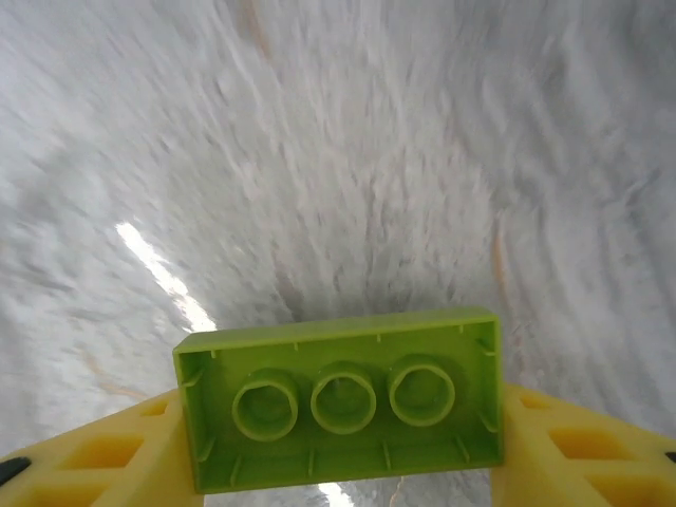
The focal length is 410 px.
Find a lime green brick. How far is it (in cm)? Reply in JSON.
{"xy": [338, 413], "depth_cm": 8.4}
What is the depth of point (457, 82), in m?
0.108
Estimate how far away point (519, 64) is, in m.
0.107
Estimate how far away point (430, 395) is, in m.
0.085
